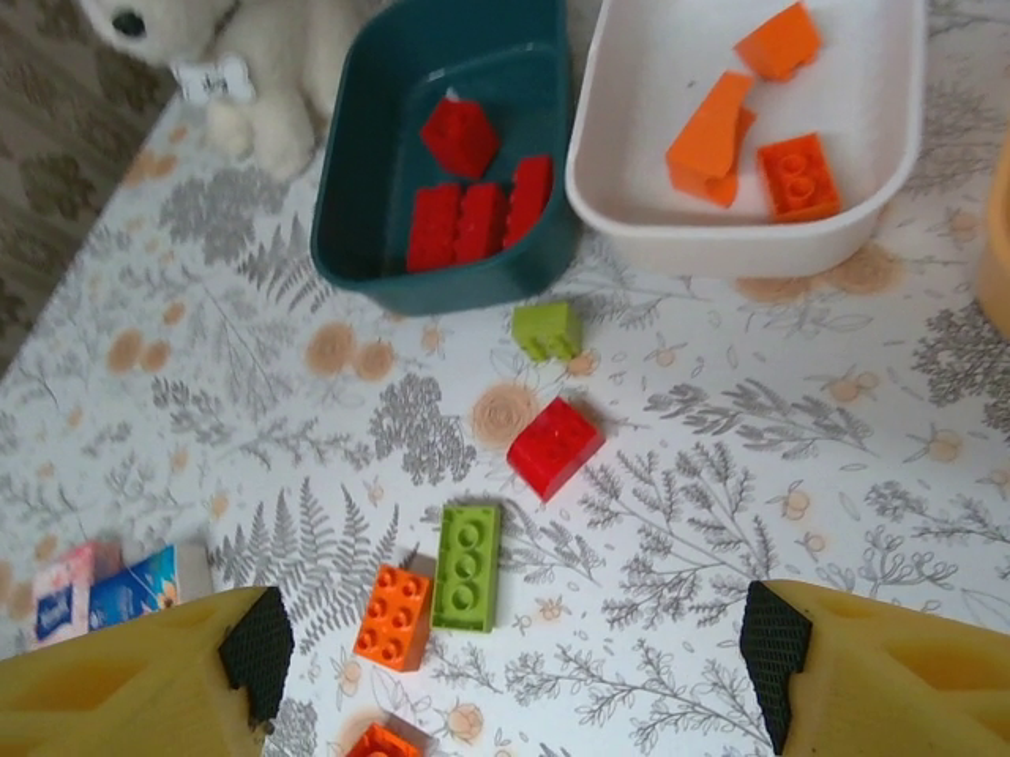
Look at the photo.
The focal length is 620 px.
Looking at this photo, what's the depth of the light green plastic brick located at (545,330)?
Answer:
34 cm
Looking at this photo, what's the depth of the orange two-stud-wide brick located at (395,631)?
Answer:
32 cm
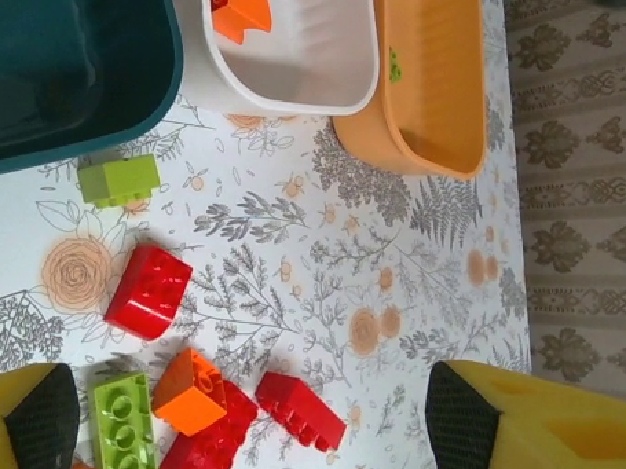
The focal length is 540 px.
Looking at this photo, what's the depth of the small red plastic lego brick located at (146,300)?
Answer:
29 cm
